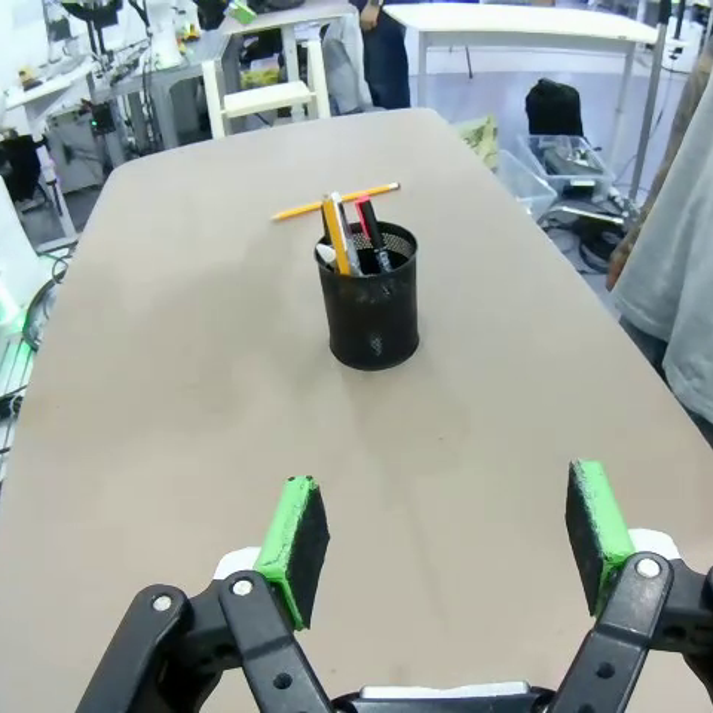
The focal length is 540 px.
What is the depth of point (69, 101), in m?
2.204
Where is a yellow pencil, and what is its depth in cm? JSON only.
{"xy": [392, 186], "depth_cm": 67.8}
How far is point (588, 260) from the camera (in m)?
2.120
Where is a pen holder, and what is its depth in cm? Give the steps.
Location: (372, 308)
Edges: (365, 234), (373, 369)
Size in the image = √((373 - 365)² + (369 - 234)²) = 135 px
Physical size ≈ 11.1 cm
Depth = focal length · physical size / size in the image = 540 · 11.1 / 135 = 44.4 cm
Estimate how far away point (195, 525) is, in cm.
34.4
